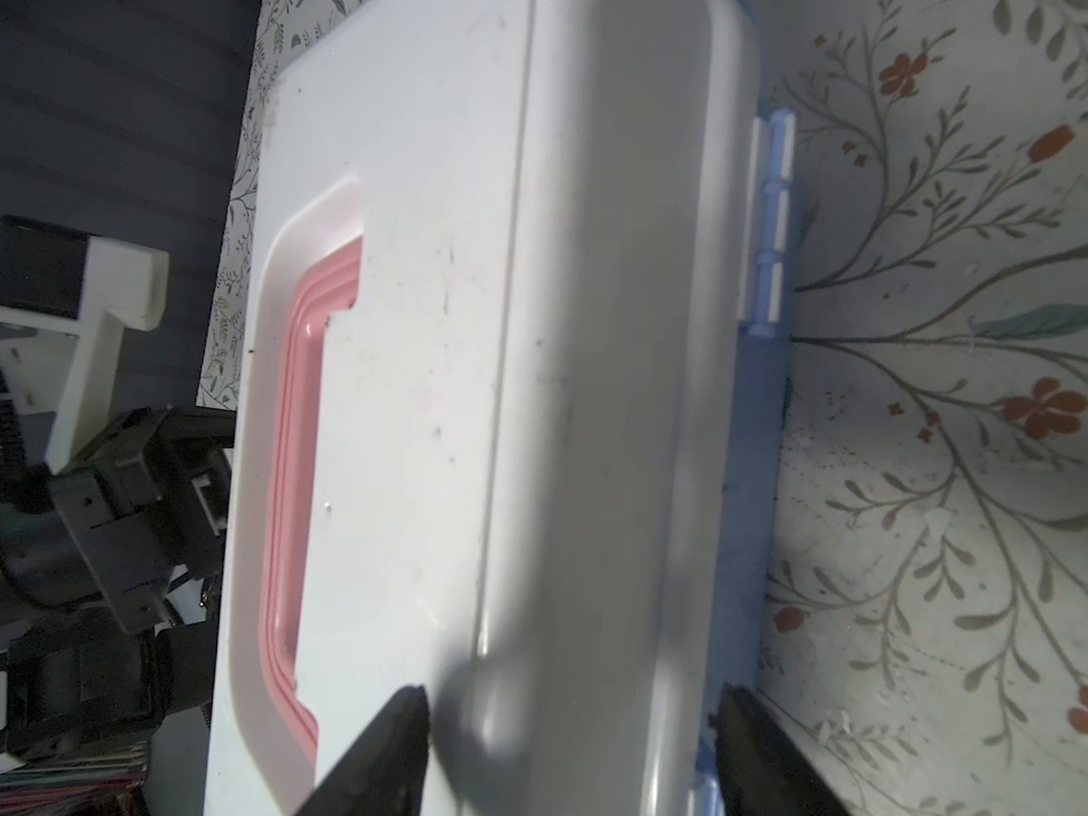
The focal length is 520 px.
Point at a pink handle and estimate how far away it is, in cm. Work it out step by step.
Pixel: (326, 289)
Edges: (283, 717), (325, 258)
Span in the image = √((325 − 283)² + (717 − 258)²) = 461 px
Physical span ≈ 12.8 cm
Distance from the camera = focal length × physical span ÷ span in the image = 520 × 12.8 ÷ 461 = 14.4 cm
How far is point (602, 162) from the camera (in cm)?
8.2
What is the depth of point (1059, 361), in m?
0.138
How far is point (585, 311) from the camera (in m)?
0.081
